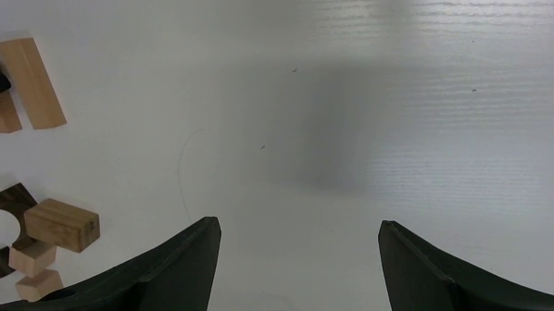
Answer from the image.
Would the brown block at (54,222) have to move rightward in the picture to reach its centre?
yes
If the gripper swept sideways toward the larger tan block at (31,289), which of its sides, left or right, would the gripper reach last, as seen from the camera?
left
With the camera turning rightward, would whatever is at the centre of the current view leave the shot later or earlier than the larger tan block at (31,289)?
later
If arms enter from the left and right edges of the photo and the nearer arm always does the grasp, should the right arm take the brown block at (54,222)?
no
